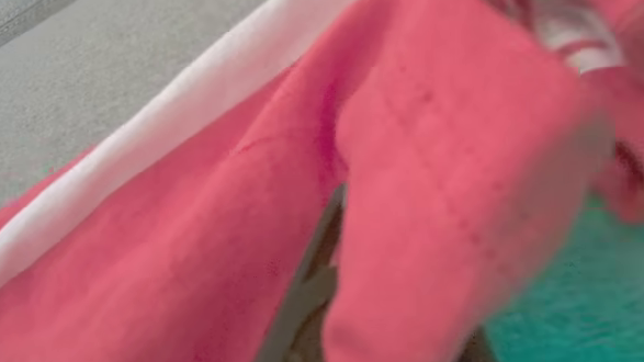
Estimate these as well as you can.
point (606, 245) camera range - 4.2 in
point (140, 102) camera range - 8.1 in
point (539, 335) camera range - 4.1 in
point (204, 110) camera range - 5.8 in
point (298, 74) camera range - 4.9 in
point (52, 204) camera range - 5.9 in
